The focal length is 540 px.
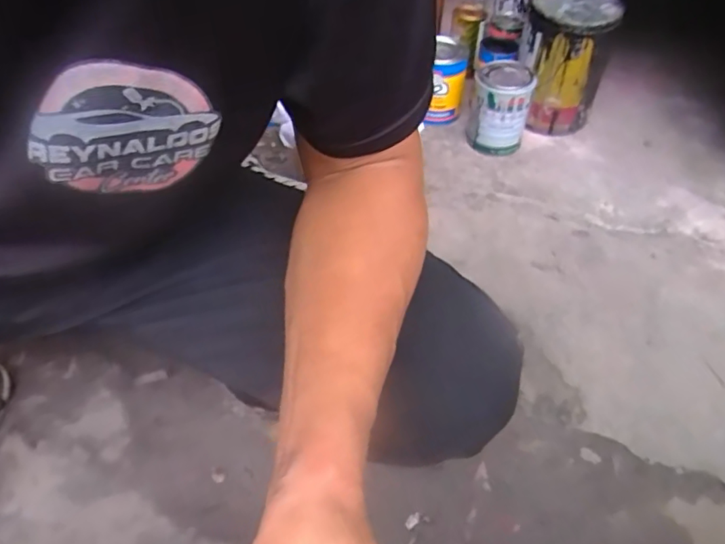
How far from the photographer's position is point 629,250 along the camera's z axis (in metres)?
0.845

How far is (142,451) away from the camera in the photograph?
61.3 cm

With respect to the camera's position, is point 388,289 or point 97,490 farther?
point 97,490

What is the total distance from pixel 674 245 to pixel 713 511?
411 mm

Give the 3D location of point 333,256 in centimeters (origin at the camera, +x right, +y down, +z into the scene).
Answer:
(-1.7, -0.9, 31.2)

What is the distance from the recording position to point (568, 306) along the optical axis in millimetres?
767

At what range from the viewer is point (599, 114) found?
104.1cm

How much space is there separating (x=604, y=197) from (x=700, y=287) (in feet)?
0.695

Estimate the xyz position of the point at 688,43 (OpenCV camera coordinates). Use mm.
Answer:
(582, -409, 930)

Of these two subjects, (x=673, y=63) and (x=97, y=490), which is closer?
(x=97, y=490)

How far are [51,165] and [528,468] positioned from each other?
1.879ft

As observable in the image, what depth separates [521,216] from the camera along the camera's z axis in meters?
0.874

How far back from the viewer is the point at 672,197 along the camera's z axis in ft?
2.994

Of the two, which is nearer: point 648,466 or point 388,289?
point 388,289

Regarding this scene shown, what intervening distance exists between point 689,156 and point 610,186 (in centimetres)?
24.1

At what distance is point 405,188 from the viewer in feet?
1.142

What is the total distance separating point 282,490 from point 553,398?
528 mm

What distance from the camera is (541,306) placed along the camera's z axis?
769 mm

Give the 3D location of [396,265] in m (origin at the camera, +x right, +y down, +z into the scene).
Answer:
(0.020, -0.004, 0.316)

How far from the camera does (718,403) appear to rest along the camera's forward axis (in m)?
0.659

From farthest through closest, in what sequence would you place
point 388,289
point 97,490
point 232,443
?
1. point 232,443
2. point 97,490
3. point 388,289

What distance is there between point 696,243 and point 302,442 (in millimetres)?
820

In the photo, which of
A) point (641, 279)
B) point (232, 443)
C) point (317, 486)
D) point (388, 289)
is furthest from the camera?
point (641, 279)
